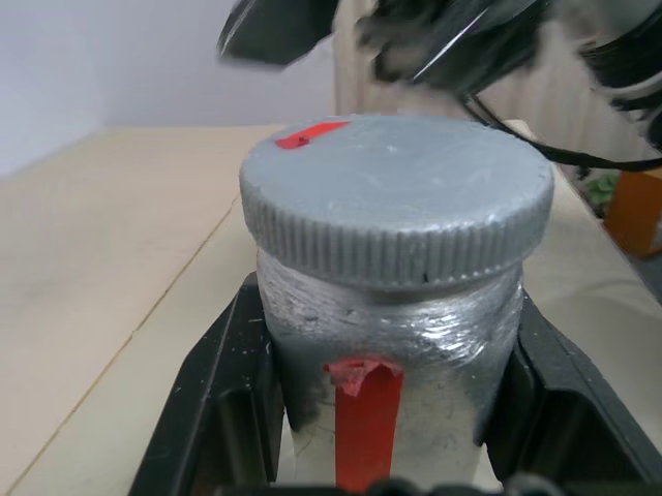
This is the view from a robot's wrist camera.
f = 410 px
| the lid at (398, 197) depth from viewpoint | 54 mm |
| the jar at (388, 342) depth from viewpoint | 56 mm |
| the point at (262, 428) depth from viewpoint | 63 mm |
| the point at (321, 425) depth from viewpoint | 68 mm |
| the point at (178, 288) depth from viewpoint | 360 mm |
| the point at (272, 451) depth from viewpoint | 68 mm |
